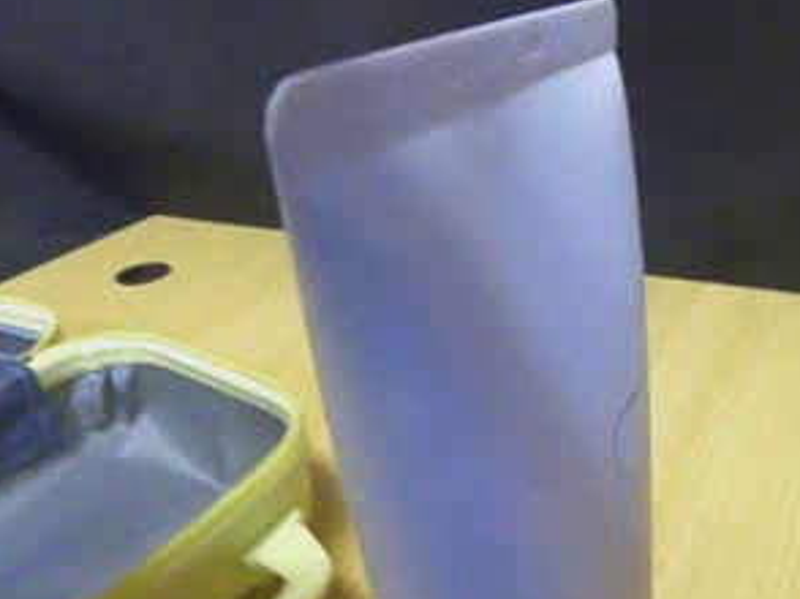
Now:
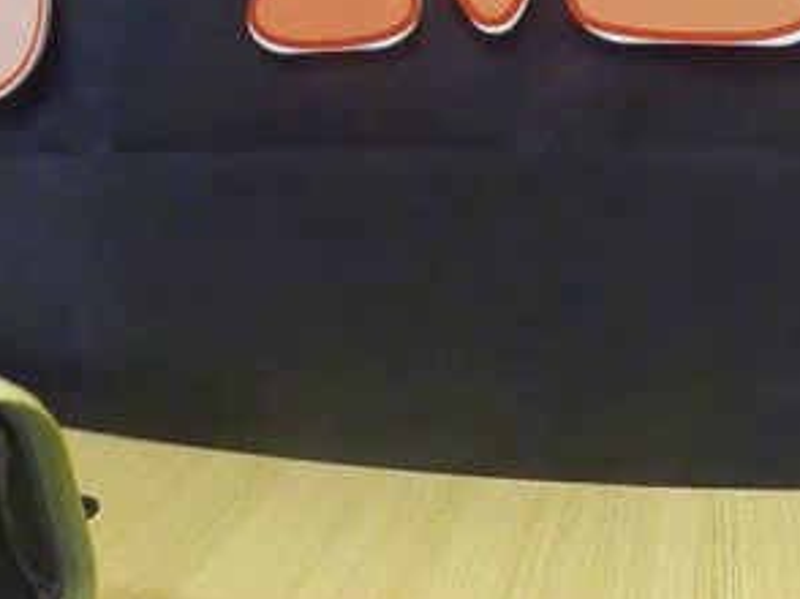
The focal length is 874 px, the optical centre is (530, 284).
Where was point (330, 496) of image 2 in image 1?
hidden
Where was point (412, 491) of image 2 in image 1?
hidden
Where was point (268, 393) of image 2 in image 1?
hidden
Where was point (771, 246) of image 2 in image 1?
[793, 10]
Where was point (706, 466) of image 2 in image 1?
[742, 259]
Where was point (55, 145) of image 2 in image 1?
out of view
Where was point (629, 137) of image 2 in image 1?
out of view
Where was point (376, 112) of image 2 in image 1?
out of view
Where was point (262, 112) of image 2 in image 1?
out of view
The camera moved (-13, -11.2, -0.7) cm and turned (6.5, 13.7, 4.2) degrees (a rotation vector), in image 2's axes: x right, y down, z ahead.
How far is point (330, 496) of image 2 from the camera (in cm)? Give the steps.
Match in image 1: hidden, so can't triangulate
Estimated depth ~ 67.4 cm
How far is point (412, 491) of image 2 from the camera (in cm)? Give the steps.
Match in image 1: hidden, so can't triangulate
Estimated depth ~ 67.7 cm
